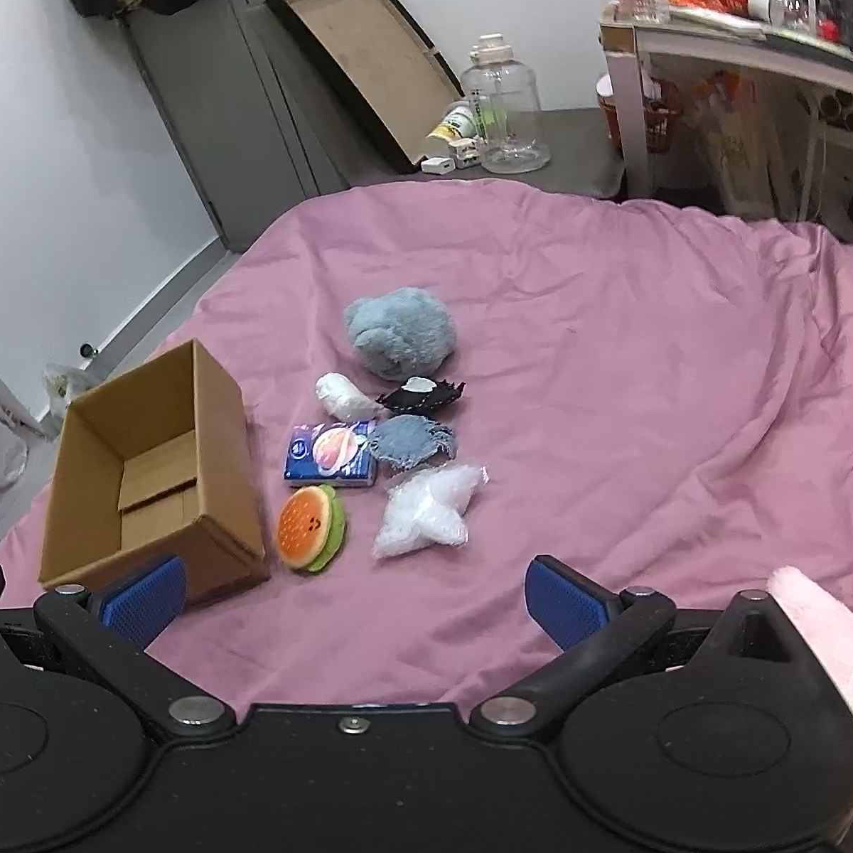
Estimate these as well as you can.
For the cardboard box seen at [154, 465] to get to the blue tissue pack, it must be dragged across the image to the right.
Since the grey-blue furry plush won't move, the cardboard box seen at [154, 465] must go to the right in the image to meet it.
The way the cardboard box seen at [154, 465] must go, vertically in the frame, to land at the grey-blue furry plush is up.
